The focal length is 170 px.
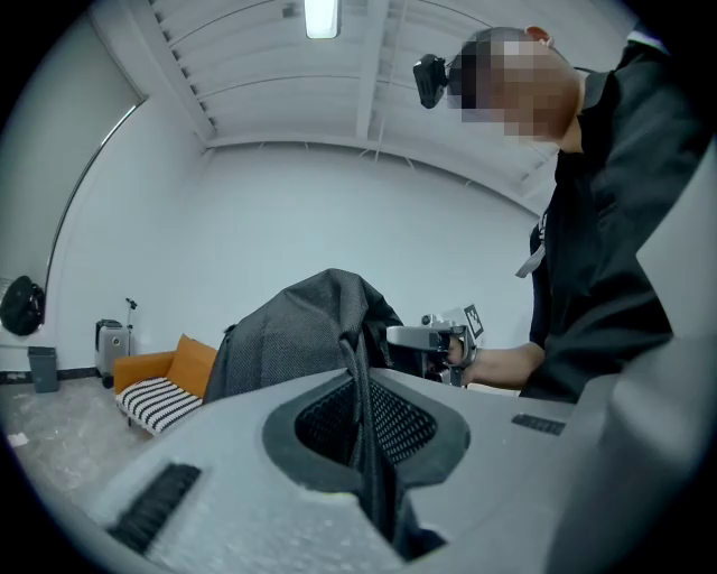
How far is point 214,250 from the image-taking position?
121.2 cm

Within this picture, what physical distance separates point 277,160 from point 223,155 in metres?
0.837

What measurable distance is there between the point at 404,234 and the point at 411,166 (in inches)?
32.18

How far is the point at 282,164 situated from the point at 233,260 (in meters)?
1.079

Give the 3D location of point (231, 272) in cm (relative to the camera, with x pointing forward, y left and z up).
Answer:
(119.8, 106.1, 11.8)

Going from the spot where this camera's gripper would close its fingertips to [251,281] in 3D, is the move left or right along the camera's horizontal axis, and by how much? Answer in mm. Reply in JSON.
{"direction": "left", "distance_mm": 864}

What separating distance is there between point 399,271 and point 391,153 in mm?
1162

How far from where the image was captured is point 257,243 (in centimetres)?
125.9

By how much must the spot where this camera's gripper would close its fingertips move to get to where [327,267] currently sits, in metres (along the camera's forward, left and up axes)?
(1.164, 0.254, 0.206)

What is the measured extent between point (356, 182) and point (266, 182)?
34.73 inches

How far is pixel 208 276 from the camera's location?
1.168 m

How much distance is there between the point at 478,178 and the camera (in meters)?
1.346

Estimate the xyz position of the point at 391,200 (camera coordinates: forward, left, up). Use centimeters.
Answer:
(140.5, -28.5, 78.4)

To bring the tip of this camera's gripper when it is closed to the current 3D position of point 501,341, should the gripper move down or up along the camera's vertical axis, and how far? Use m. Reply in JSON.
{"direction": "down", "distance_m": 0.462}

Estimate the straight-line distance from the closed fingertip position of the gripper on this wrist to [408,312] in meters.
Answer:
1.217

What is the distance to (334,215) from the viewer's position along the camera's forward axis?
134.3 centimetres

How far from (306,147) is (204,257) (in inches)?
58.96

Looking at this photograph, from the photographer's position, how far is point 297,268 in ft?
4.121

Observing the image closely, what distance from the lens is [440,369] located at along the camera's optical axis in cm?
24.9

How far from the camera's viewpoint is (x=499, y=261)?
1.404m

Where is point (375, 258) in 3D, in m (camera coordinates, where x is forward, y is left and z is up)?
(1.310, -0.126, 0.227)

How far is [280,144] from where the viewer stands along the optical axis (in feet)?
4.742
